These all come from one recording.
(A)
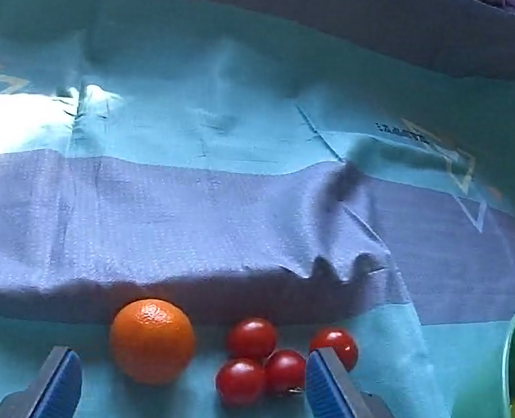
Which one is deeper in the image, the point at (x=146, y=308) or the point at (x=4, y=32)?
The point at (x=4, y=32).
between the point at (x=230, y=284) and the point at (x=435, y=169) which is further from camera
The point at (x=435, y=169).
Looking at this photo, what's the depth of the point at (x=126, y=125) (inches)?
13.7 in.
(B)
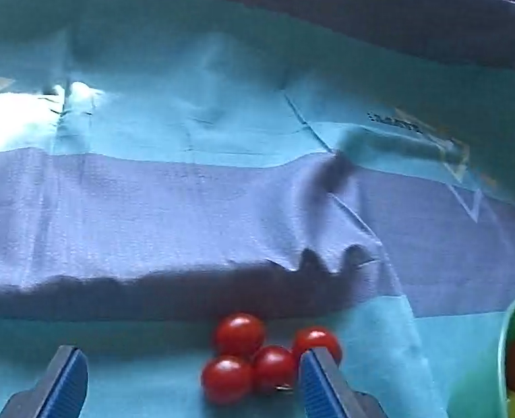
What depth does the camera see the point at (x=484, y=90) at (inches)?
22.1 in.
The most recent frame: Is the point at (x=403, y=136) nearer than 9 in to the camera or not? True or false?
False.
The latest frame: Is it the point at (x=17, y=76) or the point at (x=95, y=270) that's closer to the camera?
The point at (x=95, y=270).
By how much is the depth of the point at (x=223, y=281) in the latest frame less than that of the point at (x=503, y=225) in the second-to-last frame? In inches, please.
8.9 in.
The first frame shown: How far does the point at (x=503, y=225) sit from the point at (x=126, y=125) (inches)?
17.8 in.
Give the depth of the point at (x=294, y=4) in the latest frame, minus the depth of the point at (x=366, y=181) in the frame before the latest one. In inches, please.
3.4 in.
